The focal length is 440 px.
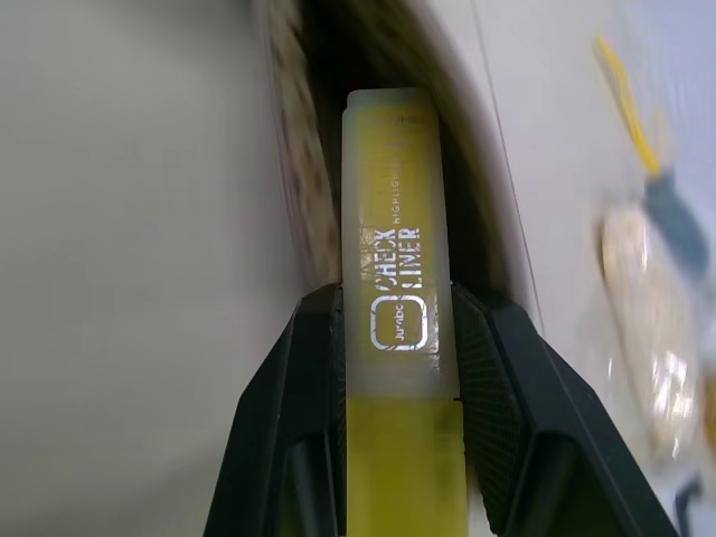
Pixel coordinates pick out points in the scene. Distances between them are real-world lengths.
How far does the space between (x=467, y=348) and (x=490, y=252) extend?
32 millimetres

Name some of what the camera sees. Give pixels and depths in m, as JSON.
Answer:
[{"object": "highlighter", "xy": [398, 280], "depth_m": 0.093}]

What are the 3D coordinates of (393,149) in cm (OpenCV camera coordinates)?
(0.9, -2.8, 10.3)

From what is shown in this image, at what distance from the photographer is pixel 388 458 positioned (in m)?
0.084

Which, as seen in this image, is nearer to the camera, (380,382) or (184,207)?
(380,382)

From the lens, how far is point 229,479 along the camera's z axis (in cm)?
5.5

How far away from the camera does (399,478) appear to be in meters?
0.084

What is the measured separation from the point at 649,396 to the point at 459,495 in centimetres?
34.1

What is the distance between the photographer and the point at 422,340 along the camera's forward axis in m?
0.089

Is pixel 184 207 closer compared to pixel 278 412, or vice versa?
pixel 278 412

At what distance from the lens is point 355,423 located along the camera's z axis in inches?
3.36

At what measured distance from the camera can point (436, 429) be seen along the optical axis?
0.275ft

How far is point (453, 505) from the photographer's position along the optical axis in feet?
0.270

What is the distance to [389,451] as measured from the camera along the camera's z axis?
0.277ft

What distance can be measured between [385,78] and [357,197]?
36mm

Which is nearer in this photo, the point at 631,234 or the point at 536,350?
the point at 536,350

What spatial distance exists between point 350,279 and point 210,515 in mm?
53

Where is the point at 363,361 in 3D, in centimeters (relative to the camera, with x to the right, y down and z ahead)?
(0.2, 1.9, 8.8)
